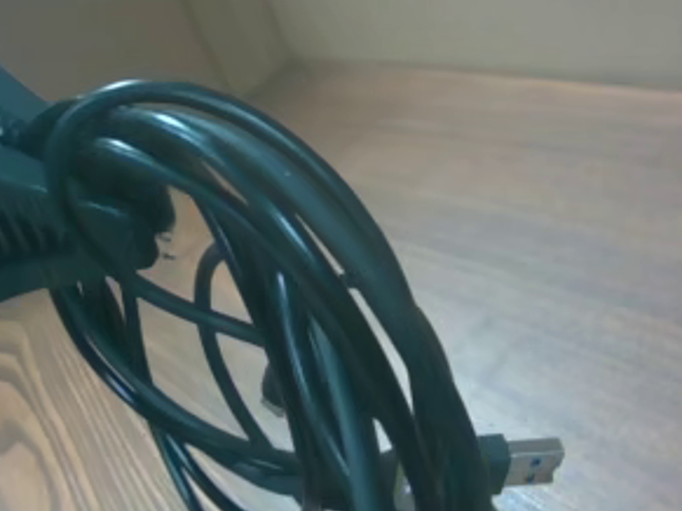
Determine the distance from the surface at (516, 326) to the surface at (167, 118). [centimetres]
Approximately 46.7 cm.
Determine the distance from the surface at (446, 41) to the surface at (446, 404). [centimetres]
Approximately 79.5 cm.
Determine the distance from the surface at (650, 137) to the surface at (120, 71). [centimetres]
Approximately 63.1 cm.
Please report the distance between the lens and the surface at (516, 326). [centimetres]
I'd estimate 55.4 cm.
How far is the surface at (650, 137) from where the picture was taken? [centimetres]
That's 66.1 cm.
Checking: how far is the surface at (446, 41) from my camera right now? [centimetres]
Roughly 86.7 cm.
